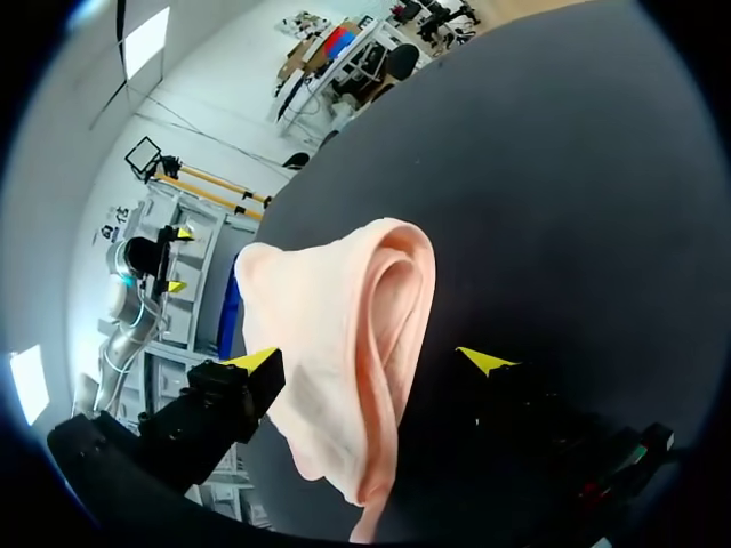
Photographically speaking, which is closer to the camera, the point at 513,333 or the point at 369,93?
the point at 513,333

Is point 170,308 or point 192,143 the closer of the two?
point 170,308

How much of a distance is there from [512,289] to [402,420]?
0.089 m

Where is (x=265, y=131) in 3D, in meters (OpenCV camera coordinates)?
(-1.157, -1.521, 2.151)

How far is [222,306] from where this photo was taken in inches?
76.67

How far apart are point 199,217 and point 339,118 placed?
72.57 inches

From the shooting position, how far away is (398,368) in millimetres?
114

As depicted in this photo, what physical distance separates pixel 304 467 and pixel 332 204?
10.36 inches

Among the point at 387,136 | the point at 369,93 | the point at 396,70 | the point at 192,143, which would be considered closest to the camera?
the point at 387,136

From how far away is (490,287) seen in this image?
99 mm

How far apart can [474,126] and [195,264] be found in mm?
1887

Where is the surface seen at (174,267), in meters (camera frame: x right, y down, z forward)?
(-1.412, -0.016, 1.305)

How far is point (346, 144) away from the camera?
0.305m

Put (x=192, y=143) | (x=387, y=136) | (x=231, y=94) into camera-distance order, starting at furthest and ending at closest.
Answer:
(x=231, y=94)
(x=192, y=143)
(x=387, y=136)

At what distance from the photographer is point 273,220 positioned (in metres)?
0.543

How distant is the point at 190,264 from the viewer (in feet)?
4.602

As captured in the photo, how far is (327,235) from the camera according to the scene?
0.256 m

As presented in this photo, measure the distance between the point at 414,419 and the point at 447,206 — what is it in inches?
4.79

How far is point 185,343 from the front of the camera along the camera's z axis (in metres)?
1.411

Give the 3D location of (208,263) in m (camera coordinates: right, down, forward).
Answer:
(-1.220, -0.052, 1.514)

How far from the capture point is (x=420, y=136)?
0.566ft

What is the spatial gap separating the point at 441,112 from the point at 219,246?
90.72 inches

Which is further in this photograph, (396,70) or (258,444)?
(396,70)
